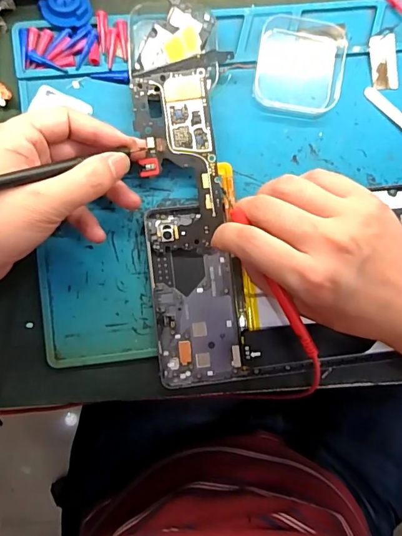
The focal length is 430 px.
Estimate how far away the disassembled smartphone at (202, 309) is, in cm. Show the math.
Opposite edges: (187, 206), (206, 384)
Real size parallel to the image plane ~ 12.8 cm
Size in the image = sqrt((206 - 187)**2 + (384 - 206)**2) = 179 px
Depth = focal length * real size / size in the image = 430 * 12.8 / 179 = 30.7 cm
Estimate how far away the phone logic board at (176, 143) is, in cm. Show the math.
Opposite edges: (166, 71), (190, 251)
Real size parallel to the image plane ~ 12.8 cm
Size in the image = sqrt((190 - 166)**2 + (251 - 71)**2) = 182 px
Depth = focal length * real size / size in the image = 430 * 12.8 / 182 = 30.2 cm
